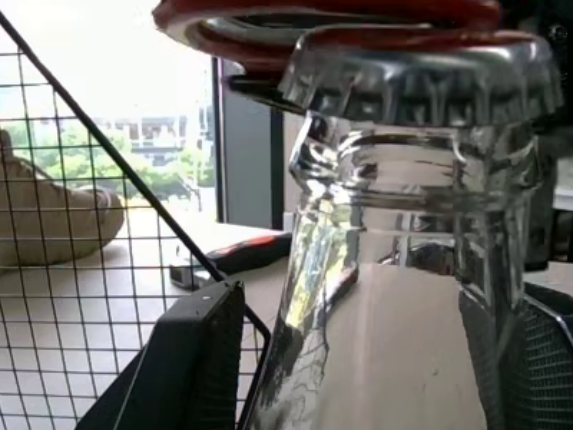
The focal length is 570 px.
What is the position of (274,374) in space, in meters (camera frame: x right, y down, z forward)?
(-0.002, 0.020, 0.071)

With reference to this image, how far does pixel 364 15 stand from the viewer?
0.073m

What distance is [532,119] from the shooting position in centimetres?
7.1

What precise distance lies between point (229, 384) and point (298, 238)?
23 mm

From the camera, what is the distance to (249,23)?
8.1 cm

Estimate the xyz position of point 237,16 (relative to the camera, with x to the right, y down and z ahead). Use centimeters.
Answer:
(-0.7, -2.7, 7.8)

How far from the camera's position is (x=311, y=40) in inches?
2.88

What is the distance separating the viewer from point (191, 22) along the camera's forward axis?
80 mm

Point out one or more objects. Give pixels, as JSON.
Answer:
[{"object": "crown cap", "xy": [423, 70]}]

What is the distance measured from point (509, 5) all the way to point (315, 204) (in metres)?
0.113

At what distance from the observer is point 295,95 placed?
7.5cm

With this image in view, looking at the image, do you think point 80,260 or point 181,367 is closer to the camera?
point 181,367

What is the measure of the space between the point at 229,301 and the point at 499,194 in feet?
0.145

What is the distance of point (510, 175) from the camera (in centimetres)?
7.1

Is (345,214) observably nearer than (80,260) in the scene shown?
Yes

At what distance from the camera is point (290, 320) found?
7.4 cm
